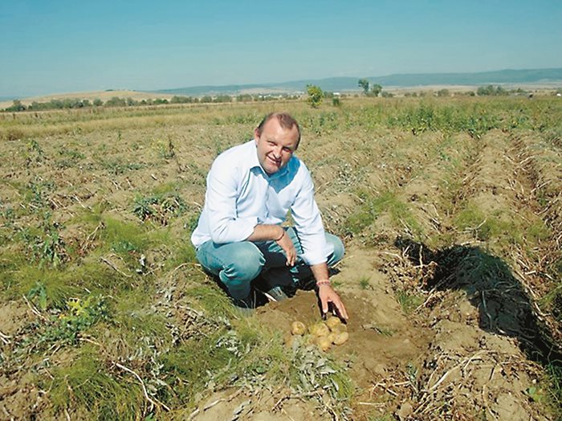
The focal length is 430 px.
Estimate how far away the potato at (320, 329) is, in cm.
344.7
